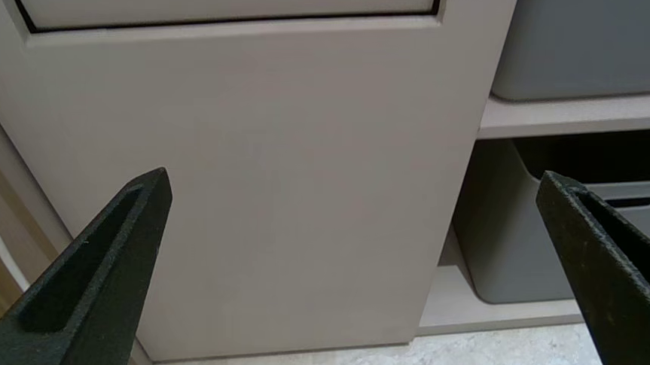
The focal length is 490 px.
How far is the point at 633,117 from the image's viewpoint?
480 mm

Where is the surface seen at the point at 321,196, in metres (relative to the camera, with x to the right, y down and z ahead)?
(-0.004, 0.015, 0.492)

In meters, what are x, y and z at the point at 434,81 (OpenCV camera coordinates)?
(0.087, -0.081, 0.403)

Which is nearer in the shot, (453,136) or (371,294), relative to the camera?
(453,136)

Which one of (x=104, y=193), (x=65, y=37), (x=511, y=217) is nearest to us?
(x=65, y=37)

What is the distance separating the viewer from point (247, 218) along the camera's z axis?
19.94 inches

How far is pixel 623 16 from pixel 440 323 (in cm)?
50.4

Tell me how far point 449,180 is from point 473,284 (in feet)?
1.21

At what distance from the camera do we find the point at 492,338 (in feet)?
2.58

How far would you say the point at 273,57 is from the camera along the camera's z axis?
0.37m

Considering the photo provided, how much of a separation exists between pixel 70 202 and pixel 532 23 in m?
0.45

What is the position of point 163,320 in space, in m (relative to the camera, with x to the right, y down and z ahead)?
(-0.220, 0.188, 0.650)

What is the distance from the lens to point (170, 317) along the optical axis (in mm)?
645

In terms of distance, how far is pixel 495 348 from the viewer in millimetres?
774

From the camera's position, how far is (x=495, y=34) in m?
0.38

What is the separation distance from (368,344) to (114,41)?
0.58m

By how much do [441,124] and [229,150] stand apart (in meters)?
0.19

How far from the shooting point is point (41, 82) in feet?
1.20

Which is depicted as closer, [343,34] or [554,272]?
[343,34]

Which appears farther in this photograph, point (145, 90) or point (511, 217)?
point (511, 217)

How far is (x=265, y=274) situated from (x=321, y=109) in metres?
0.25

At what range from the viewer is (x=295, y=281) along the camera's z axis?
604 mm

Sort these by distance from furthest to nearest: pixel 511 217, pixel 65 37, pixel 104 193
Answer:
pixel 511 217 → pixel 104 193 → pixel 65 37
